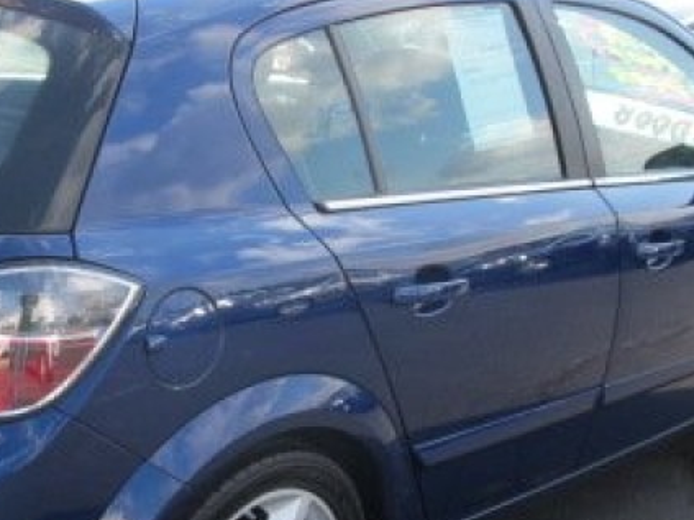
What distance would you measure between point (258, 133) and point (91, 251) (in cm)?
53

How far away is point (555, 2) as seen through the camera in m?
3.79

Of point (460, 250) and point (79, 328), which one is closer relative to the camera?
point (79, 328)

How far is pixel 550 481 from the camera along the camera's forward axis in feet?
12.2

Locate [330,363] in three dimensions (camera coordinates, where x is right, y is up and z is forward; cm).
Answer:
(-4, -22, 287)

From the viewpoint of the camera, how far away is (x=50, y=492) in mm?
2411

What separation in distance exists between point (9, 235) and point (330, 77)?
0.93 meters

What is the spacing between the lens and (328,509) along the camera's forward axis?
3.00 meters

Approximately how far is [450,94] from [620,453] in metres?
1.25

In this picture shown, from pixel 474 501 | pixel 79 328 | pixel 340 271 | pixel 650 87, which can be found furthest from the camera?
pixel 650 87

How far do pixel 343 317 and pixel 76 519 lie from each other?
29.2 inches

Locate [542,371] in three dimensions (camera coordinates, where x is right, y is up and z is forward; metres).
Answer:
(0.48, -0.28, 3.51)

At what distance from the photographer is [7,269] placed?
2418mm

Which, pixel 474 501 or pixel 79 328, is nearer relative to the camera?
pixel 79 328

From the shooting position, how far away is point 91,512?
2.48 metres

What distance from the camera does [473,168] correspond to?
11.1ft

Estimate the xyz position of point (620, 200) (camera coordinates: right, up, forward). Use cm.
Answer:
(72, 15, 378)

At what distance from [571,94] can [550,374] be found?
76 centimetres

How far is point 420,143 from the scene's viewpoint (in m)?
3.27

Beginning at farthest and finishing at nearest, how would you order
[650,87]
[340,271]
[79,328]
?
[650,87] > [340,271] > [79,328]

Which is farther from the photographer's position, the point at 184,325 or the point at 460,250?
the point at 460,250

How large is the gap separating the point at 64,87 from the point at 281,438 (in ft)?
2.72

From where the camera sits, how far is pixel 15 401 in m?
2.39
